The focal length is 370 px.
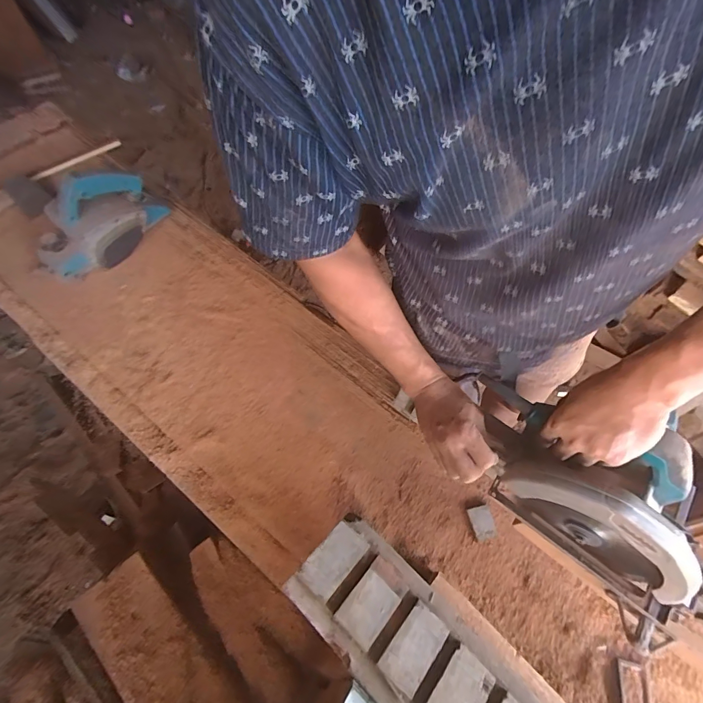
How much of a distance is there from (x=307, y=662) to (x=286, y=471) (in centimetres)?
26.8

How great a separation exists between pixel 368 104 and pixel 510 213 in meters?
0.114

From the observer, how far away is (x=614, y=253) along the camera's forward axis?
0.900 feet

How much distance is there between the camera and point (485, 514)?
1.985ft

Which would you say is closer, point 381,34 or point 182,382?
point 381,34

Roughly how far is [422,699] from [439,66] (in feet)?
1.907

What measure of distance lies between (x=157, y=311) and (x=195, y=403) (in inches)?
8.68

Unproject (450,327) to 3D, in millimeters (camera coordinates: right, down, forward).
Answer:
(124, -30, 464)

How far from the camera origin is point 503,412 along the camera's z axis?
0.911 m

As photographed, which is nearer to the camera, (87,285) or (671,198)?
(671,198)

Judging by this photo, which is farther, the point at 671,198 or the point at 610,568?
the point at 610,568

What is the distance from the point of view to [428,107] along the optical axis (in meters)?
0.199

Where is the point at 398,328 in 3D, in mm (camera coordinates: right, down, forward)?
(59, -29, 472)

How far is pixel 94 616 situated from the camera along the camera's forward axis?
579 millimetres

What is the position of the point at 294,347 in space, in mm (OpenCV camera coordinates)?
(-112, -7, 731)

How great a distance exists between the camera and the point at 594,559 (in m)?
0.468

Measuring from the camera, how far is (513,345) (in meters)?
0.447

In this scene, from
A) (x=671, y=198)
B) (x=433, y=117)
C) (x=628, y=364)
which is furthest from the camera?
(x=628, y=364)

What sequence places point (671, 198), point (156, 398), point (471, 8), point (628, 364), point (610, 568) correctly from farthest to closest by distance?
point (156, 398) → point (610, 568) → point (628, 364) → point (671, 198) → point (471, 8)

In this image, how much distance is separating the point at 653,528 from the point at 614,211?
305mm

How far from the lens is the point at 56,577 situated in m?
1.223

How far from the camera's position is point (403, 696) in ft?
1.370

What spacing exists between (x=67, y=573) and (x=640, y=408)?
1.650 m
